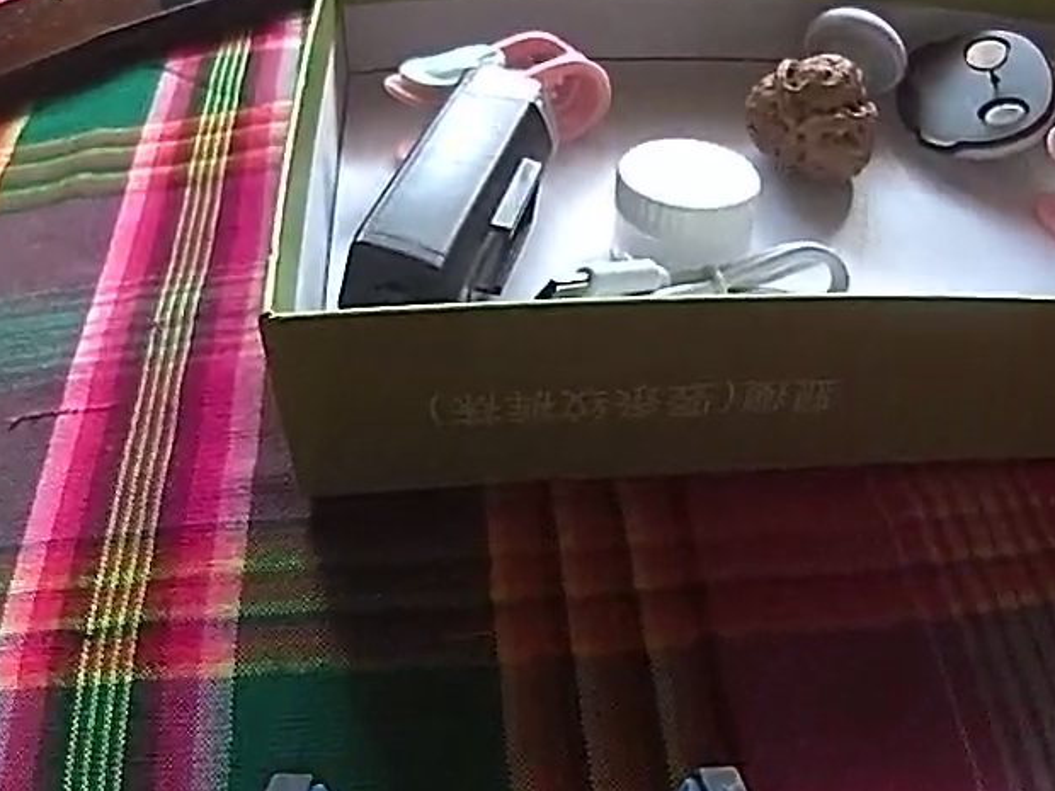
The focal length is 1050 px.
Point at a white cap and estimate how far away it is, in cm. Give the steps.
Location: (684, 194)
Endpoints: (616, 205), (754, 205)
Span in the image = 754 - 616 = 138 px
Physical span ≈ 2.5 cm
Distance = focal length · physical span / span in the image = 1050 · 2.5 / 138 = 19.0 cm
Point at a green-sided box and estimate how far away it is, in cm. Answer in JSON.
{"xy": [969, 341], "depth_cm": 13.9}
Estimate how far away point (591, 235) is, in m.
0.200
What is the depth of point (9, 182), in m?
0.229
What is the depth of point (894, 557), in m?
0.152
